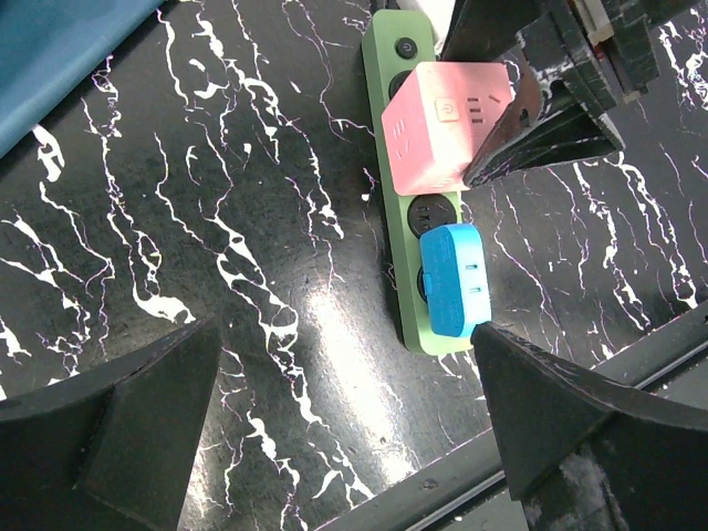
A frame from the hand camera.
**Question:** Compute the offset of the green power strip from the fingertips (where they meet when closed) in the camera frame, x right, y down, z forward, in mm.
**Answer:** (28, -195, 158)

